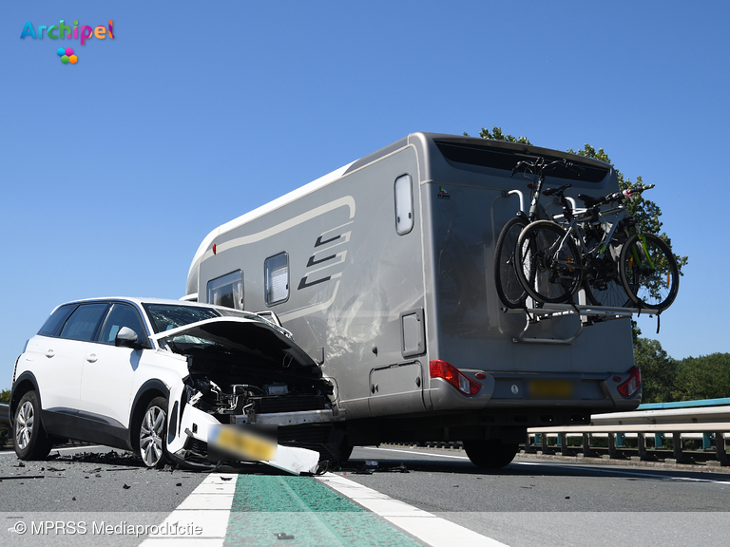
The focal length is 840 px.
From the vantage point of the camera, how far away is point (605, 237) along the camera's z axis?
9.07 meters

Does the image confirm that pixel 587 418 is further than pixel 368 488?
Yes

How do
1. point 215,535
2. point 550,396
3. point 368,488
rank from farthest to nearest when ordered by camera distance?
point 550,396 > point 368,488 > point 215,535

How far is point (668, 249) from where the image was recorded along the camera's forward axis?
31.2ft

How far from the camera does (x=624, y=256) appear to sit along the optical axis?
29.2ft

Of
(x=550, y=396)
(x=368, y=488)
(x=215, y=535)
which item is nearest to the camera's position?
(x=215, y=535)

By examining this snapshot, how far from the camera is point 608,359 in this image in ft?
31.2

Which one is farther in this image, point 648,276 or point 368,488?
point 648,276

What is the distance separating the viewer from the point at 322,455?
853 cm

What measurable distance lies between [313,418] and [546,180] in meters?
3.81

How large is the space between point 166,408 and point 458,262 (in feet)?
10.8

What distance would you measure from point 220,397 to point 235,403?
155mm

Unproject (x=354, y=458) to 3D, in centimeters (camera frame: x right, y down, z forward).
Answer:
(-18, 307, 1391)

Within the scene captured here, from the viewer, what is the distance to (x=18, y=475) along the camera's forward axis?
7328 millimetres

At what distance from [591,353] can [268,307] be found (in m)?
4.29

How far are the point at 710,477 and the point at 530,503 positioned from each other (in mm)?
4501

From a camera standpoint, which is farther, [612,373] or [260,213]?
[260,213]

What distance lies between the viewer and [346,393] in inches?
376

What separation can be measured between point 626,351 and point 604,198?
1.87 meters

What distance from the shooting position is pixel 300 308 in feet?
34.7

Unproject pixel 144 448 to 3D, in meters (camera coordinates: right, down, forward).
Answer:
(-2.13, 1.69, 8.09)

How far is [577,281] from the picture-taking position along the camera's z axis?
28.8ft

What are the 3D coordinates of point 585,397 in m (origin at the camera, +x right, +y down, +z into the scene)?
(2.42, 1.36, 9.18)
